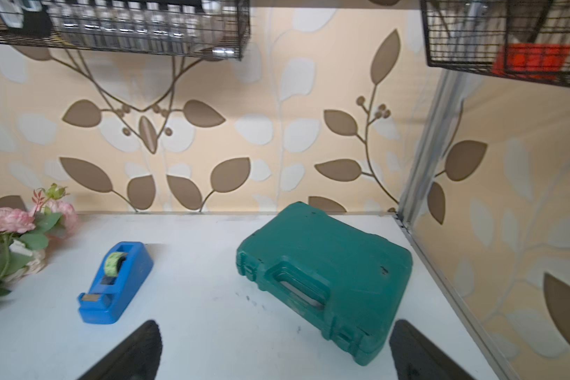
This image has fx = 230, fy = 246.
Sideways distance, fingertips to the blue tape dispenser at [127, 262], in m? Left 0.241 metres.
If the hand keeps moving straight where it points, how far until the fingertips are level with the blue tape dispenser at [127, 262], in m? About 0.235 metres.
